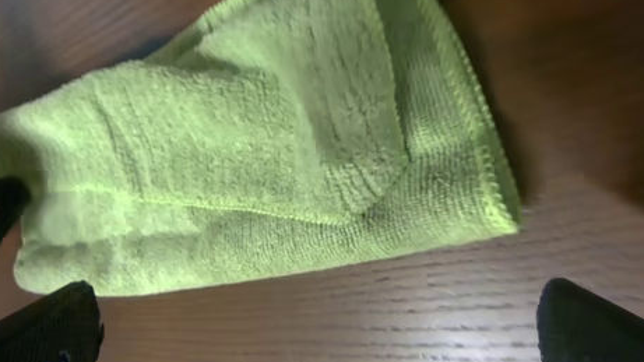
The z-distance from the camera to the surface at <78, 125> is 8.7 in.
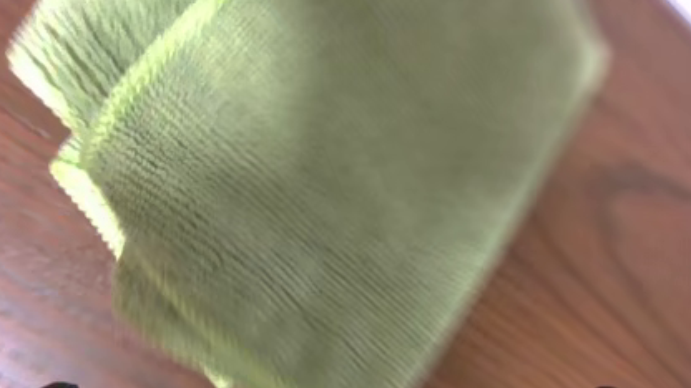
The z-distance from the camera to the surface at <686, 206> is 10.9 in.
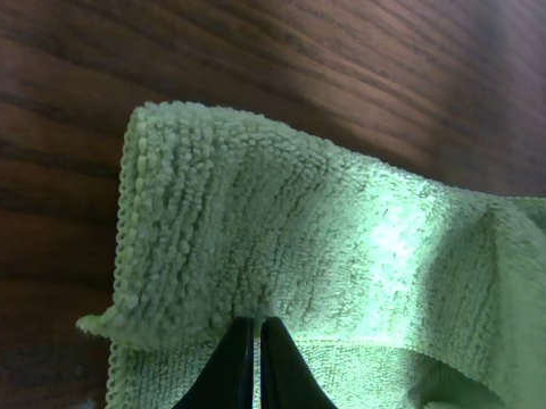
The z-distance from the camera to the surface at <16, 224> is 2.9 in.
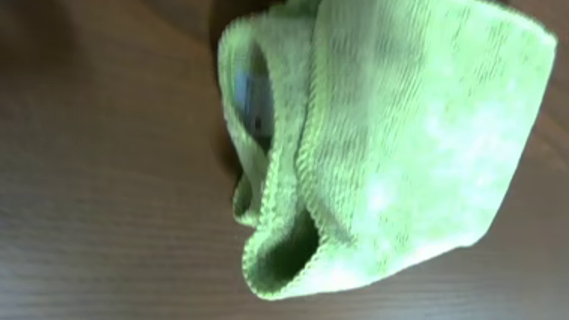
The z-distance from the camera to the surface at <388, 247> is 7.1 in.
